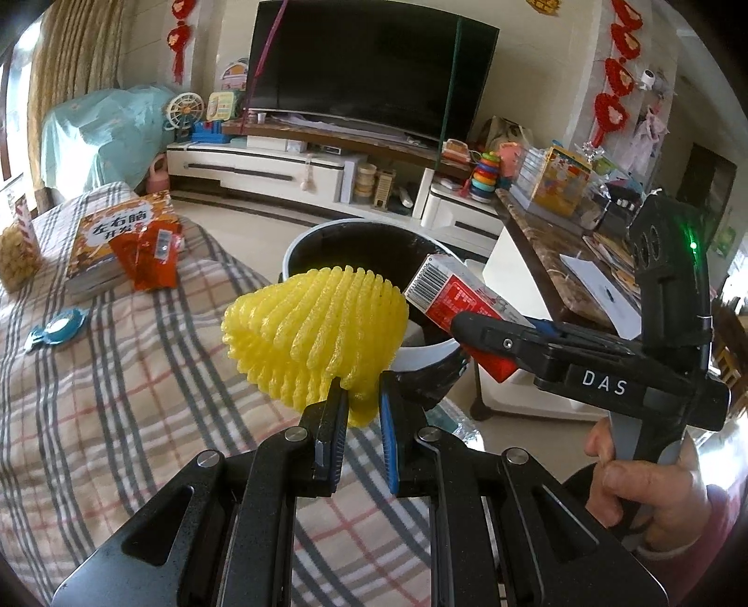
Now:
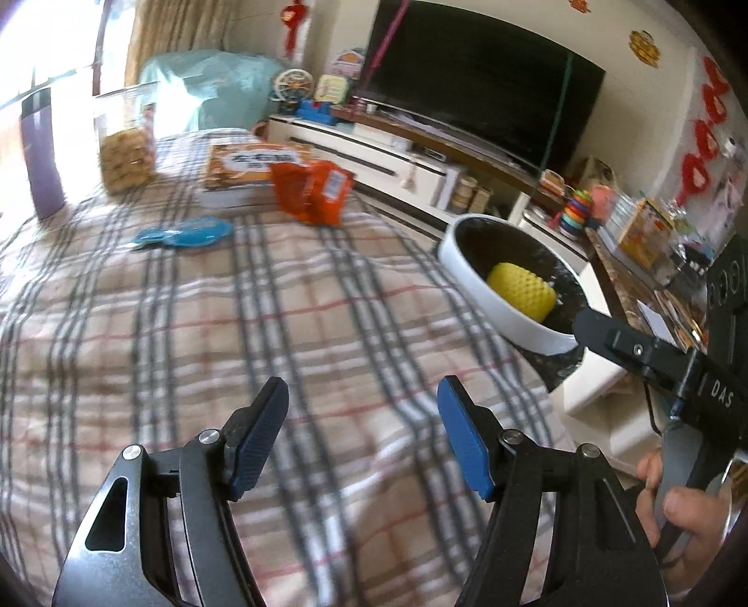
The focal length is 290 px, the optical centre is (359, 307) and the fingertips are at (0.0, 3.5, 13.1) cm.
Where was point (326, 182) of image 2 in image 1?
[156, 244]
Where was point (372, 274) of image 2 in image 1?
[194, 336]
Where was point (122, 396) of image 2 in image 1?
[43, 485]
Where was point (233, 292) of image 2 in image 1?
[93, 380]
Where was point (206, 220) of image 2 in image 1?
[68, 312]
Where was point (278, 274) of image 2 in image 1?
[121, 355]
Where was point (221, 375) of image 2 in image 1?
[92, 459]
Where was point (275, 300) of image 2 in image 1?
[121, 382]
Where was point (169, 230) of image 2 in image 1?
[45, 329]
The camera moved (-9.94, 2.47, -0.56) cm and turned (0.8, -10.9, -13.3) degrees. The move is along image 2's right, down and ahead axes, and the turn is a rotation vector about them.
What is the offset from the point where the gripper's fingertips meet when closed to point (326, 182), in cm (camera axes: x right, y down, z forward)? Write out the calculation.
Same point in image 1: (156, 244)
Lens distortion: too large to triangulate
Depth ≈ 25.7 cm
Right of the camera ≈ -3.2 cm
Down from the camera ≈ -12.0 cm
From the fingertips = (right, down, depth) - fingertips = (-3.2, -12.0, 25.7) - (0.0, 3.5, 13.1) = (-3.2, -15.5, 12.6) cm
Would closing now pinch that exact spot? no
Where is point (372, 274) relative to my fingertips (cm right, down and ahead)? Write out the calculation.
Same point in image 1: (194, 336)
Lens distortion: too large to triangulate
Depth ≈ 22.2 cm
Right of the camera = (x - centre x) * depth / focal length = (372 - 359) * 22.2 / 290 = 1.0 cm
Down from the camera = (y - centre y) * depth / focal length = (274 - 307) * 22.2 / 290 = -2.5 cm
From the fingertips = (right, down, depth) - fingertips = (1.0, -2.5, 22.2) - (0.0, 3.5, 13.1) = (1.0, -6.0, 9.1) cm
Would closing now pinch that exact spot? no
